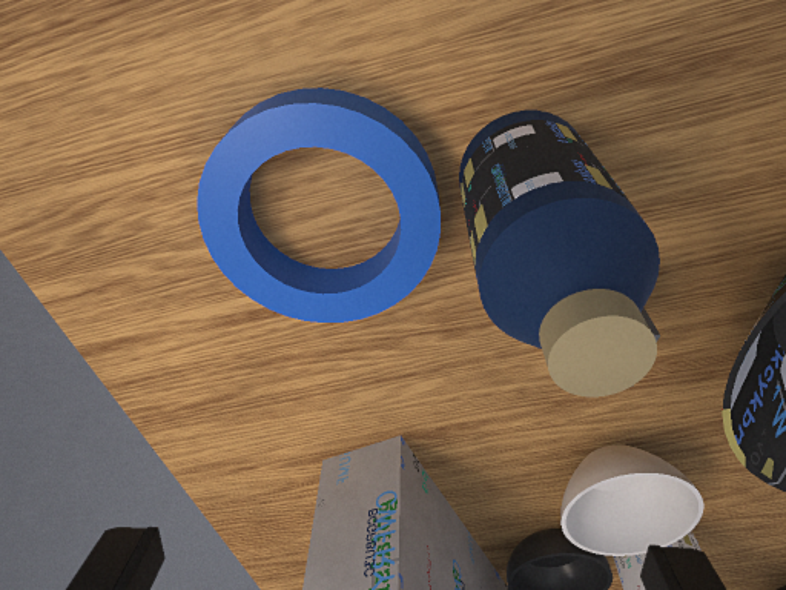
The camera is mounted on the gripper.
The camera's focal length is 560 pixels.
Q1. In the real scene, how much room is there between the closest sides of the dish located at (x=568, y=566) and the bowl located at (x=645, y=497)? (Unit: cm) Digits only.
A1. 2

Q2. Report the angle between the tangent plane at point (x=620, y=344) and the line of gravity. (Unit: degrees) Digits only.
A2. 90

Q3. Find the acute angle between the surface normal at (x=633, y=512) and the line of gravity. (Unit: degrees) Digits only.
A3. 58

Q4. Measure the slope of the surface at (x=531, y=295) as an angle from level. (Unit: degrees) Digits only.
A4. 57

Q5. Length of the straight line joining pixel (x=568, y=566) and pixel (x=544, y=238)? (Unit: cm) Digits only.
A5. 38

